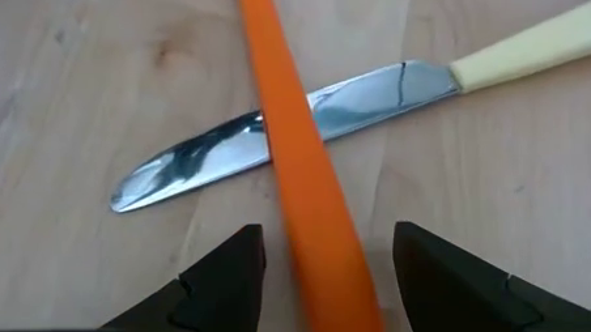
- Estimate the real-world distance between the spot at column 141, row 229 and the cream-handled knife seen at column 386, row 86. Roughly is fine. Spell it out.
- Seven centimetres
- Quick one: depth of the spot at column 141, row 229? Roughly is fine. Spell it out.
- Ten centimetres
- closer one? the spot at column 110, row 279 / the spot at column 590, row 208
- The spot at column 110, row 279
